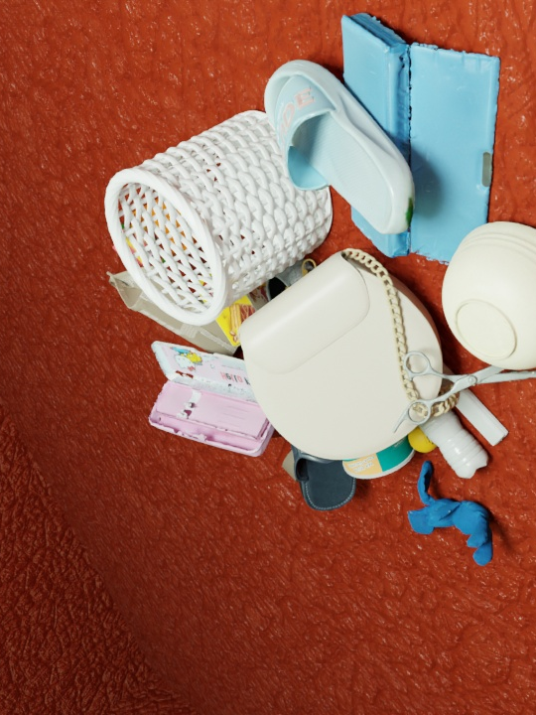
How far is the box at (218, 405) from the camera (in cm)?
125.0
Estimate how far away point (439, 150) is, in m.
0.848
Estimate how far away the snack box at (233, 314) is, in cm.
124.1
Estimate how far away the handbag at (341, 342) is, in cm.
101.8
